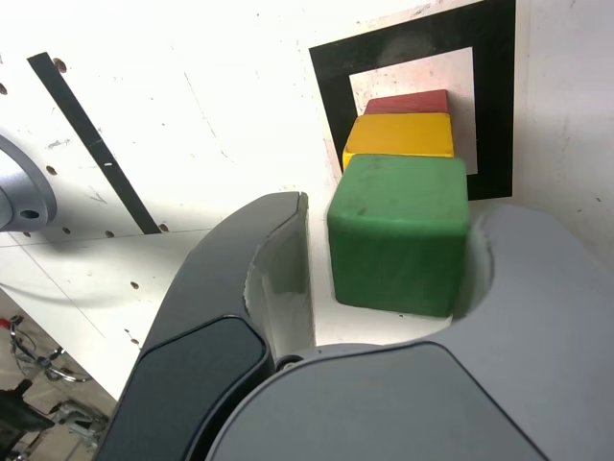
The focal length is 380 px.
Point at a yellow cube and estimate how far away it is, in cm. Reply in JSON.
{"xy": [423, 134], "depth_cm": 14.9}
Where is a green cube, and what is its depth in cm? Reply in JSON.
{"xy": [397, 220], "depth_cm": 10.8}
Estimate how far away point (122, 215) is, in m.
0.322
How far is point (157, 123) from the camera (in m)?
0.253
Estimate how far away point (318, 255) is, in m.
0.291
